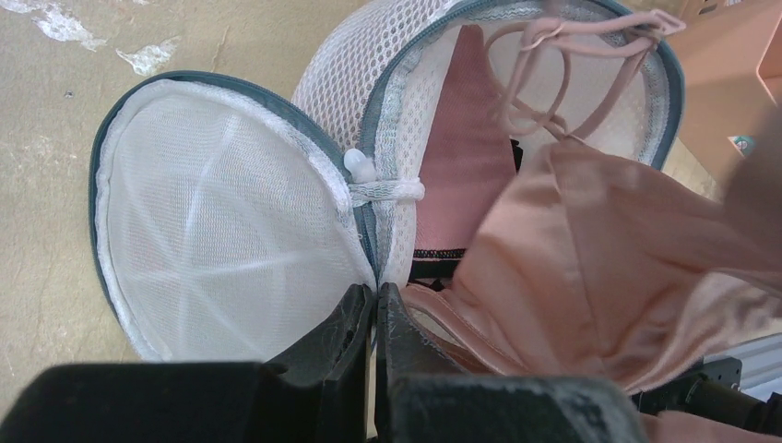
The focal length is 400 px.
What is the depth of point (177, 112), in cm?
16.0
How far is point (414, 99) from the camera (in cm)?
14.2
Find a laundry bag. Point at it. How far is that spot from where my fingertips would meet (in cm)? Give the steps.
Where the fingertips would meet: pixel (376, 290), depth: about 14.8 cm
Laundry bag: pixel (269, 202), depth: about 14.9 cm
Forward = object depth - fingertip depth = 14.9 - 14.8 = 0.1 cm
Right of the fingertips: about -4.0 cm
Down from the fingertips: about -3.3 cm
Distance = sqrt(forward^2 + right^2 + down^2) = sqrt(0.1^2 + (-4.0)^2 + (-3.3)^2) = 5.2 cm
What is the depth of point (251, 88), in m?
0.14
